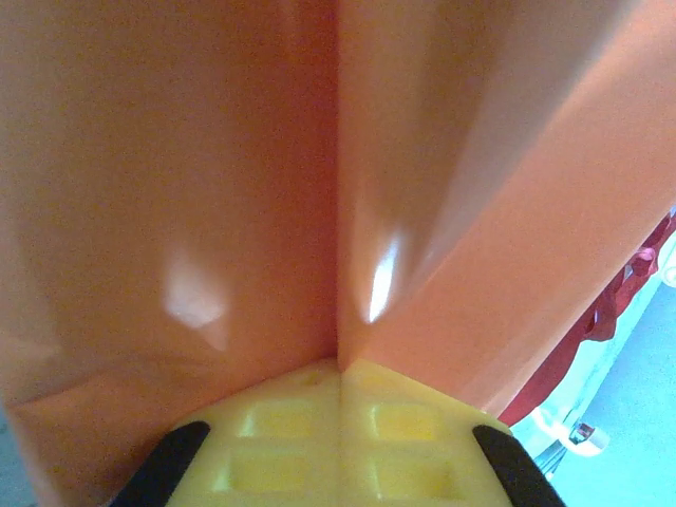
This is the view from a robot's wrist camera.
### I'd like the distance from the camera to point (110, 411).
Around 0.068m.

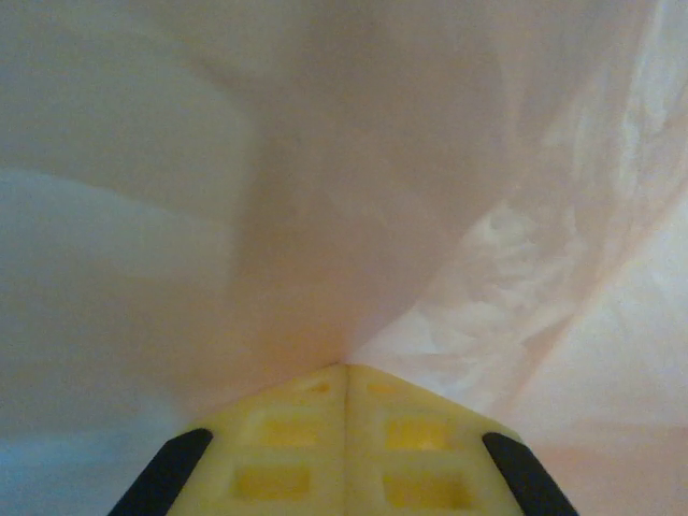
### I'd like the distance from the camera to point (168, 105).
Around 0.069m.

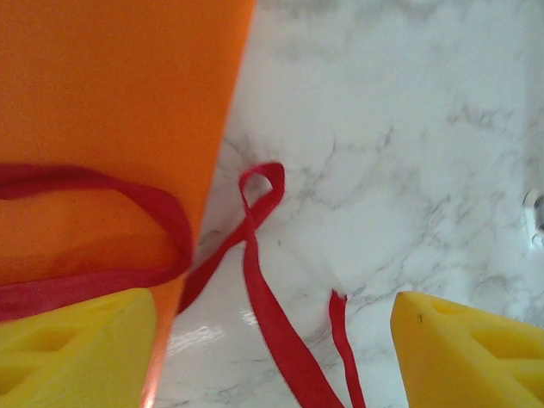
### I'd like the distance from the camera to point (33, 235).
Around 0.129m.

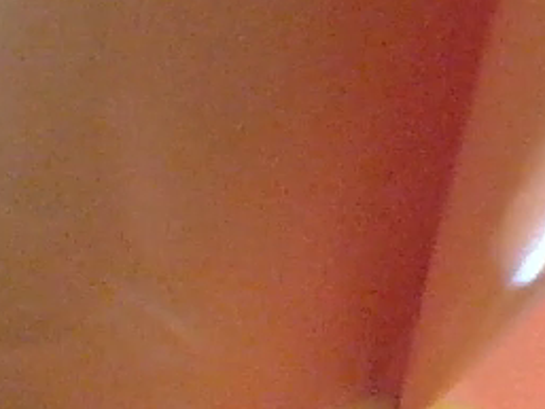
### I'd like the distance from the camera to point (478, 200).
Around 0.095m.

